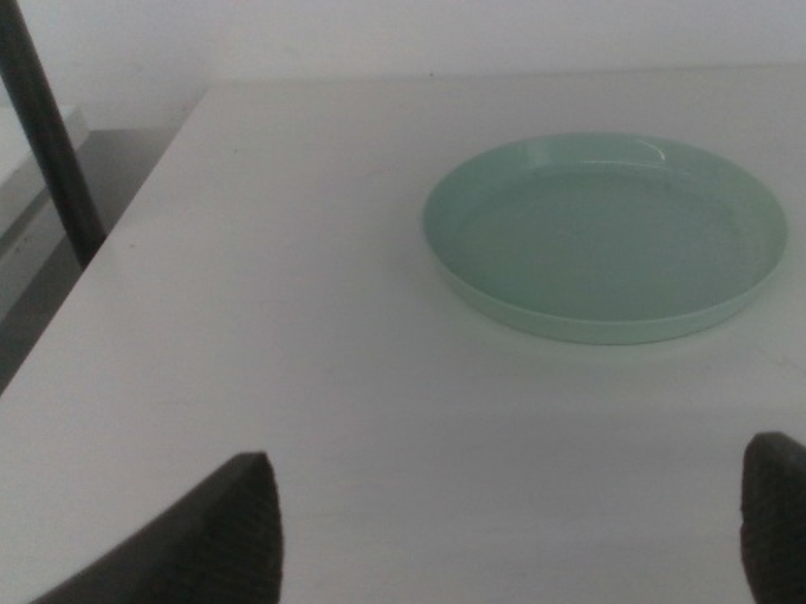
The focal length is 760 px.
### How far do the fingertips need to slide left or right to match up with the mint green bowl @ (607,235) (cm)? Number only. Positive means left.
-5.8

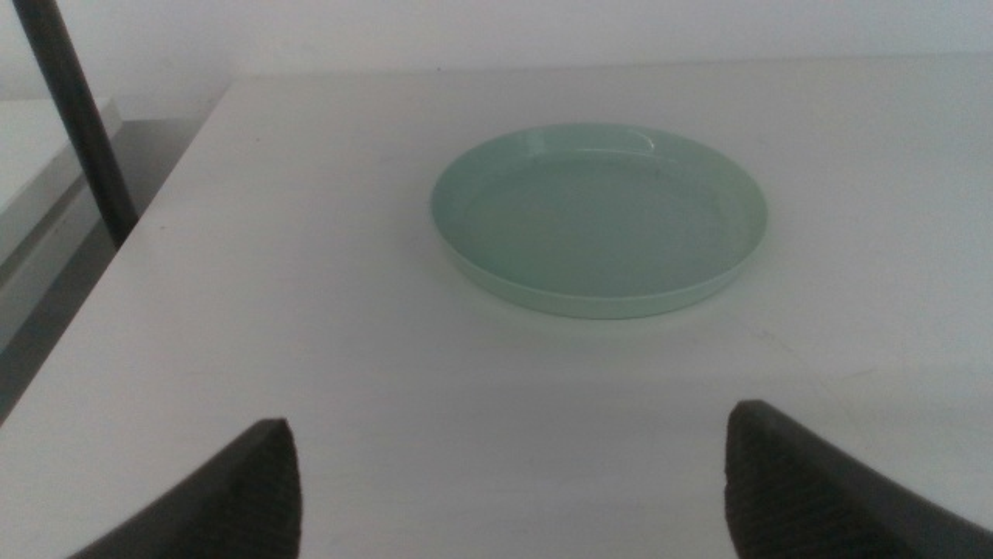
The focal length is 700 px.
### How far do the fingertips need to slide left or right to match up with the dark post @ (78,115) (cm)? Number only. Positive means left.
+22.8

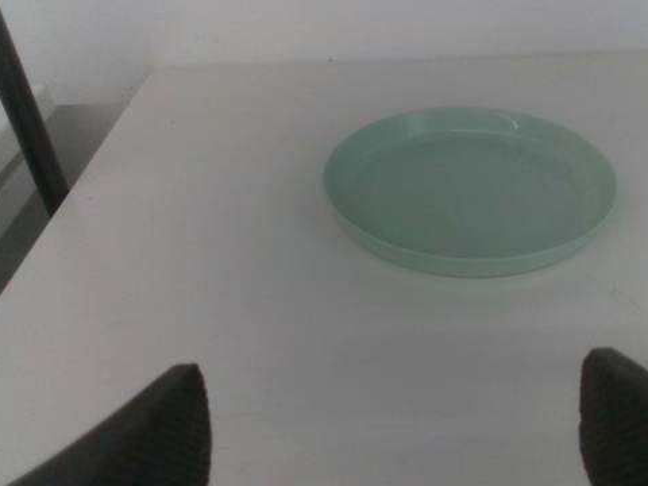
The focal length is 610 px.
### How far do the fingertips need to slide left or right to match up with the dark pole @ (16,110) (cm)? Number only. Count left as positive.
+23.0

